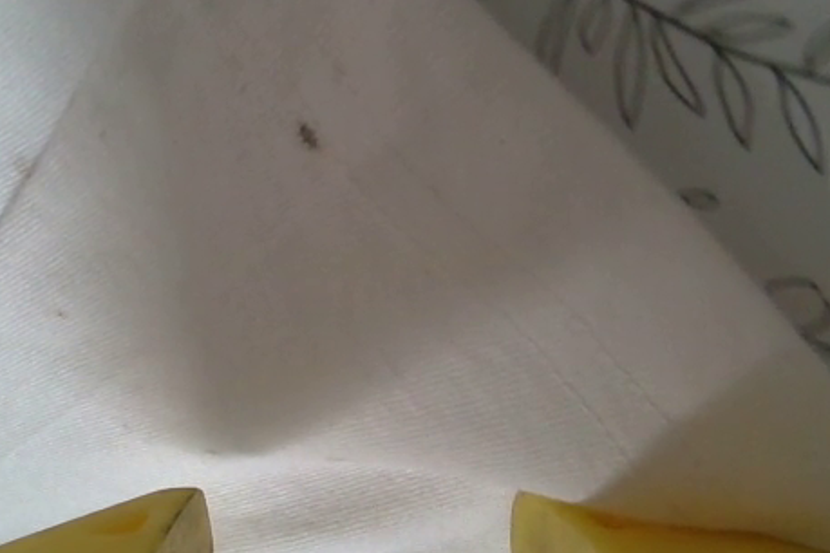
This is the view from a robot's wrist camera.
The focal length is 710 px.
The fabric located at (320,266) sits 4 centimetres from the gripper's fingertips.
